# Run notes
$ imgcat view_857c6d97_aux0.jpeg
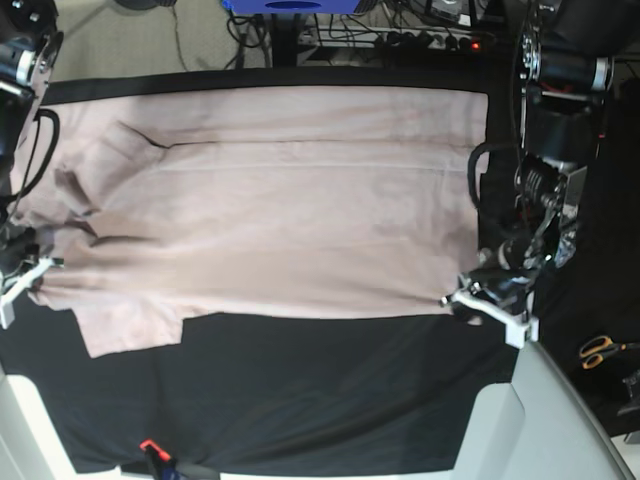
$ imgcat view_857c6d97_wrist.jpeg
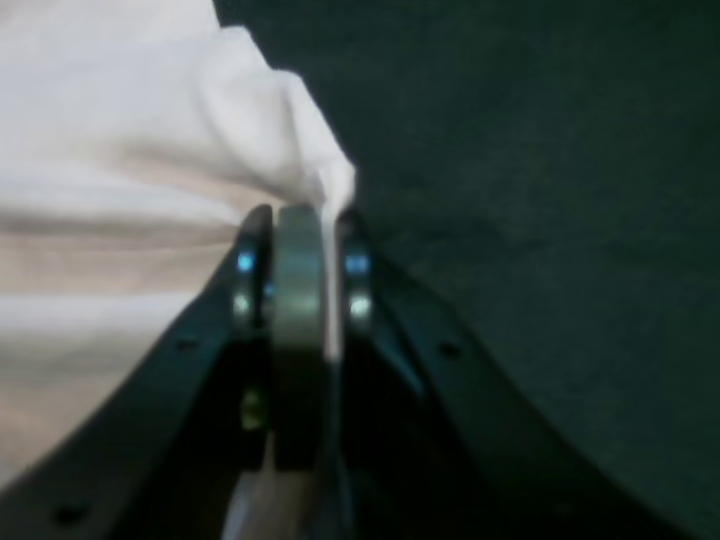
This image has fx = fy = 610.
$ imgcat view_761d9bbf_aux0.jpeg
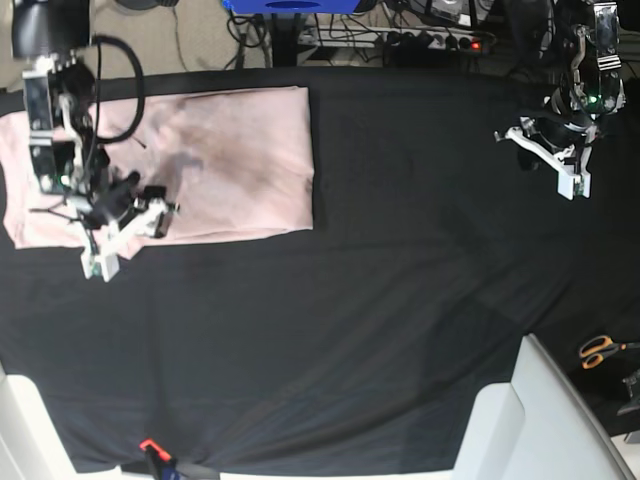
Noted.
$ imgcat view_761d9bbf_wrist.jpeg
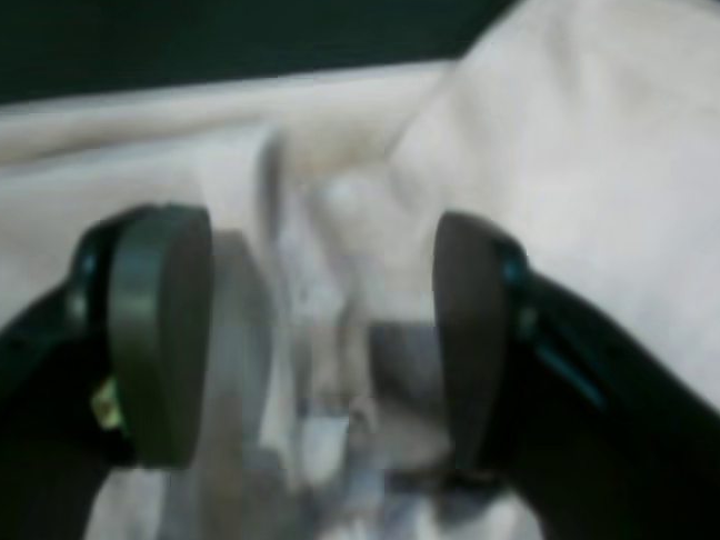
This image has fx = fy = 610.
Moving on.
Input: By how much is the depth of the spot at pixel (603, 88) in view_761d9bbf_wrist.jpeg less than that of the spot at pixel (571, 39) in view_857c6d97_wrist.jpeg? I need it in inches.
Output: 2.4 in
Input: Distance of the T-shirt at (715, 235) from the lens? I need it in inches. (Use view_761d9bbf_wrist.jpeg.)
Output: 5.4 in
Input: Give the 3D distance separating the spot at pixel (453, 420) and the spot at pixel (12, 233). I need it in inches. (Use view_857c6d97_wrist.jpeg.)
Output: 5.3 in
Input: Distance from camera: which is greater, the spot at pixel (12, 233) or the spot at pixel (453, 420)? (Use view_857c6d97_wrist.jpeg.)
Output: the spot at pixel (12, 233)
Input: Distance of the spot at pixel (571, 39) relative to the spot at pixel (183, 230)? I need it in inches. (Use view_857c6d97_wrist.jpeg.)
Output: 5.4 in
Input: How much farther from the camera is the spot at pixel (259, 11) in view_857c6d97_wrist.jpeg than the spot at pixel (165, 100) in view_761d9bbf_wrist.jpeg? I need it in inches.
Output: 1.3 in
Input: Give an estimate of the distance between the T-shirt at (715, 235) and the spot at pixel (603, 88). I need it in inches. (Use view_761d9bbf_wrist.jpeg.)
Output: 1.6 in
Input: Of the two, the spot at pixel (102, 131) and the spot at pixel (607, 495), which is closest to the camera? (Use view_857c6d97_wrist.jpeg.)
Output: the spot at pixel (607, 495)
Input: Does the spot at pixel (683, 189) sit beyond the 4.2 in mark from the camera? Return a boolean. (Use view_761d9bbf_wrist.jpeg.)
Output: true
